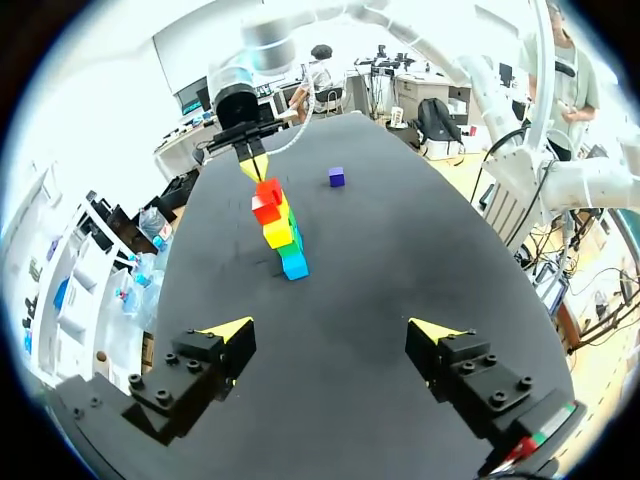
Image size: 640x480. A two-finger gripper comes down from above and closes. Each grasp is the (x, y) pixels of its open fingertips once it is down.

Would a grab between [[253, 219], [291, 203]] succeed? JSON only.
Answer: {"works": true}

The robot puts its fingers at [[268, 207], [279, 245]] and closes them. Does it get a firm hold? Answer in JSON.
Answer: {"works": false, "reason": "finger_hits_object"}

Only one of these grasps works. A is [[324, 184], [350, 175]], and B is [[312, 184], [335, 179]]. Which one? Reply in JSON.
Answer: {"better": "A", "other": "finger_hits_object"}

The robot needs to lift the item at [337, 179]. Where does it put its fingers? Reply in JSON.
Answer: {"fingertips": [[326, 182], [349, 178]]}

